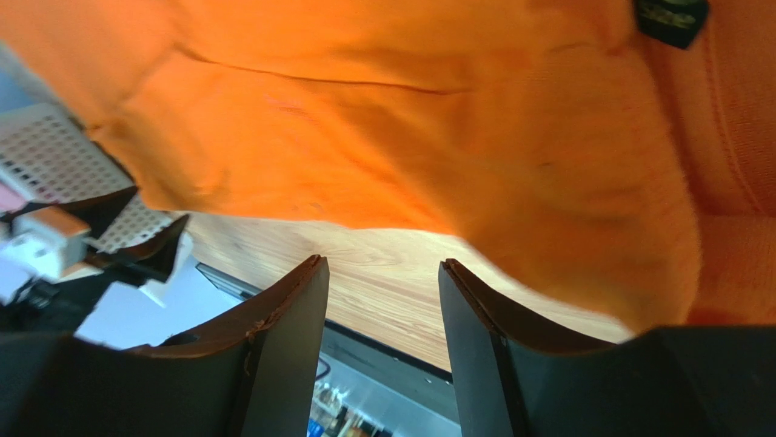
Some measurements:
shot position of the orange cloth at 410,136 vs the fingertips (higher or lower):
higher
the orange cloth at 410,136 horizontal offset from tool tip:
right: 0.012 meters
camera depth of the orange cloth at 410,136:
0.166 meters
